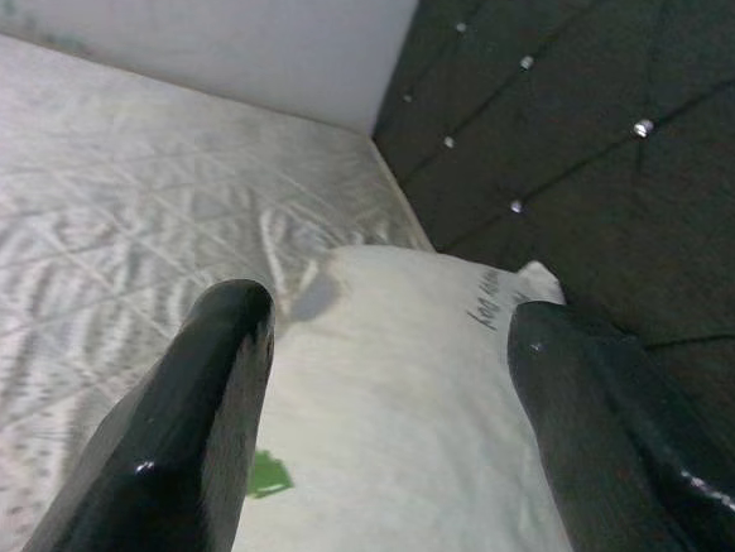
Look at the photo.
Prompt: Pixel <139, 191> is less than 40 cm from camera, true?
Response: Nope.

Prompt: What's the camera's distance to pixel <123, 274>?
Response: 62.2 cm.

Prompt: Could you work out the distance between pixel <139, 191> and pixel <715, 85>?
Response: 74.2 cm.

Prompt: quick q: pixel <715, 85> under 40 cm from the cam?
Response: Nope.

Prompt: How far is pixel <433, 279> from where the picture was taken?
Response: 55.8 cm.

Prompt: Which is further off, pixel <214, 109> or pixel <475, 332>?
Response: Pixel <214, 109>.

